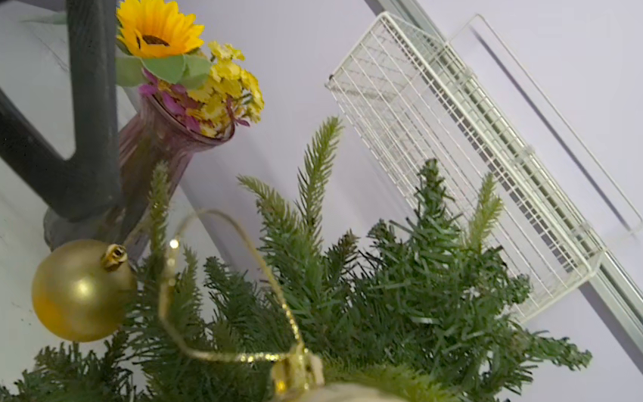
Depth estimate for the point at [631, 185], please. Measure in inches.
19.1
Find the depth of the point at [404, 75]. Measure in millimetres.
587
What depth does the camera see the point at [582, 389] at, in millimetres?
515
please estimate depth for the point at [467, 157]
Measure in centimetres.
56.5
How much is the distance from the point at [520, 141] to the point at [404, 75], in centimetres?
14.8
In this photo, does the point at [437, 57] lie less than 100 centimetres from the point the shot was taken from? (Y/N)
Y
